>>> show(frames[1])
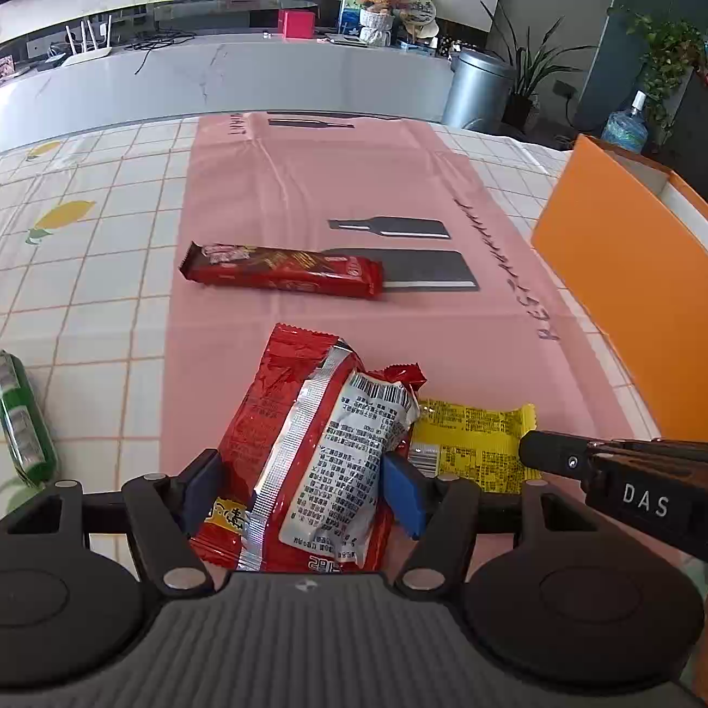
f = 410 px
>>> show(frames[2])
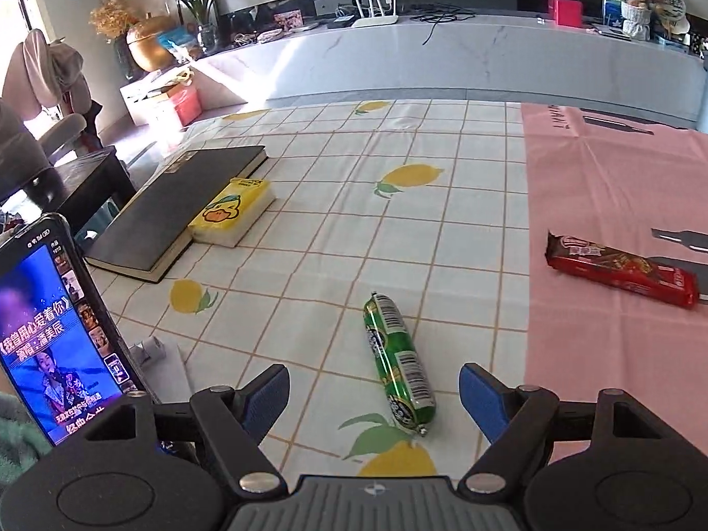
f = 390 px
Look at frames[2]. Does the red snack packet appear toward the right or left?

right

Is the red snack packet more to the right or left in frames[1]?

left

